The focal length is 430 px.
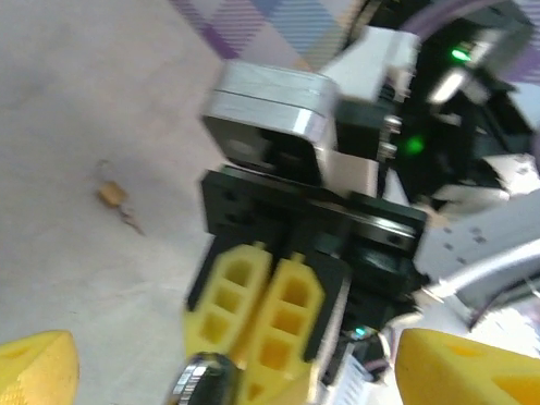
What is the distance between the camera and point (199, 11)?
807 millimetres

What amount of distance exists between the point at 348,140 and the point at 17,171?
1.195 ft

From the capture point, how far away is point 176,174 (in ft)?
1.721

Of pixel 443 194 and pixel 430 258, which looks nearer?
pixel 443 194

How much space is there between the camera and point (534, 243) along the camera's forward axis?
412 millimetres

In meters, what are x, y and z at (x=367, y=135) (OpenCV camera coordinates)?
(0.031, -0.021, 0.138)

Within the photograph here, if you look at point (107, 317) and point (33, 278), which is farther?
point (107, 317)

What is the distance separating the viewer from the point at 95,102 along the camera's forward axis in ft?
1.630

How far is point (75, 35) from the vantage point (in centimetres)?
53.5

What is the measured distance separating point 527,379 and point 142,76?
23.10 inches

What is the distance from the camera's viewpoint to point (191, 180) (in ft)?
1.759

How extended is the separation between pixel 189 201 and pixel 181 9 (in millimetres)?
492

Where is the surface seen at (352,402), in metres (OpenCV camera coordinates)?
(0.096, 0.236, 0.520)

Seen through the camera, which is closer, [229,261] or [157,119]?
[229,261]

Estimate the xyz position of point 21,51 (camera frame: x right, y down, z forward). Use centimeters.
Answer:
(-28.7, -17.4, 46.3)

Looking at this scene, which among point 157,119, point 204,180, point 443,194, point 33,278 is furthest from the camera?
point 157,119

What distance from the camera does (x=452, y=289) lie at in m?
0.455

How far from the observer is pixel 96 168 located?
0.450 metres

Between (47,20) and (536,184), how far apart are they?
1.822 feet

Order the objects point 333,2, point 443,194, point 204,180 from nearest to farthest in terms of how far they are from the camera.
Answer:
point 204,180, point 443,194, point 333,2

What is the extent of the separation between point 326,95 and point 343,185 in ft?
0.193

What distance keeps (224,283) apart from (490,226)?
35.3 cm

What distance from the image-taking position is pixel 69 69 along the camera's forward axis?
497 millimetres
